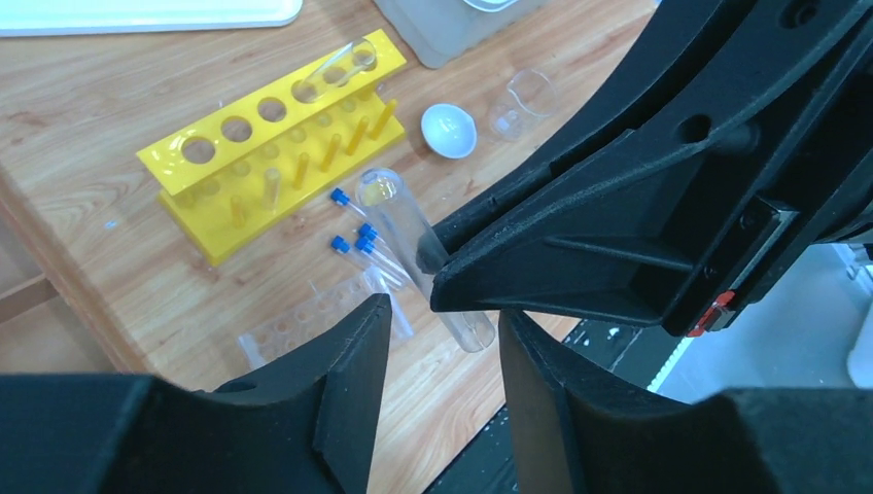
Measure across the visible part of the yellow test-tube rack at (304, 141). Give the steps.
True size ≈ 23.1 cm
Opposite edges: (169, 212), (382, 101)
Size in the image = √((382 − 169)² + (212 − 101)²) = 240 px
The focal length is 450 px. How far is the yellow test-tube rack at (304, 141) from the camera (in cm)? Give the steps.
Depth = focal length × true size ÷ size in the image = 450 × 23.1 ÷ 240 = 43.3 cm
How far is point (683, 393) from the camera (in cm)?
55.8
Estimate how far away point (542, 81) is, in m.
0.59
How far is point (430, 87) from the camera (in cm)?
51.7
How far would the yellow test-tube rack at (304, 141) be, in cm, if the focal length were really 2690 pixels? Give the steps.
Depth = focal length × true size ÷ size in the image = 2690 × 23.1 ÷ 240 = 258.9 cm
